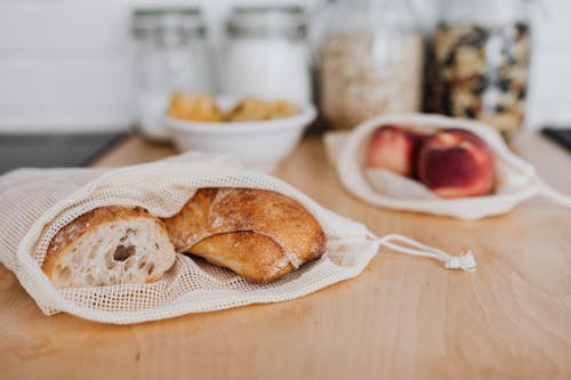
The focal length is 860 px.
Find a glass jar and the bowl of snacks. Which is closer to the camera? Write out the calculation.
Glass jar: at (167, 62), depth: about 115.5 cm
Bowl of snacks: at (239, 127), depth: about 94.5 cm
Compare the depths: 94.5 < 115.5
Closer: bowl of snacks
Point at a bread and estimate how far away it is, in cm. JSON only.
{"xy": [247, 232], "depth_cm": 75.5}
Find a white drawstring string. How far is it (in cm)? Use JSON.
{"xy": [429, 252], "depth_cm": 80.5}
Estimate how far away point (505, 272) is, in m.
0.770
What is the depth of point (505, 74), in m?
1.092
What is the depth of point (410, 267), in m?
0.777
